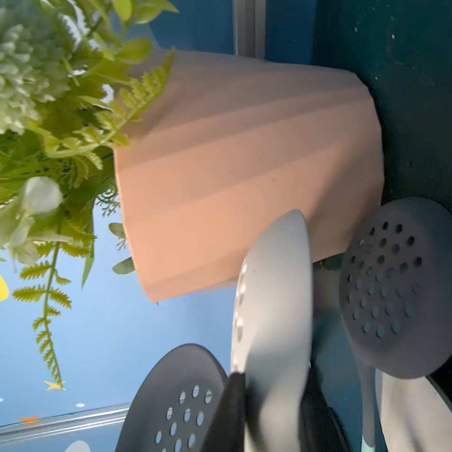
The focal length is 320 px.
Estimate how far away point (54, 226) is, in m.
0.183
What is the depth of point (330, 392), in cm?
39.6
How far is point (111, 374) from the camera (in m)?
0.752
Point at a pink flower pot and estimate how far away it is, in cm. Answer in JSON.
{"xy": [256, 140], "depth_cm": 20.4}
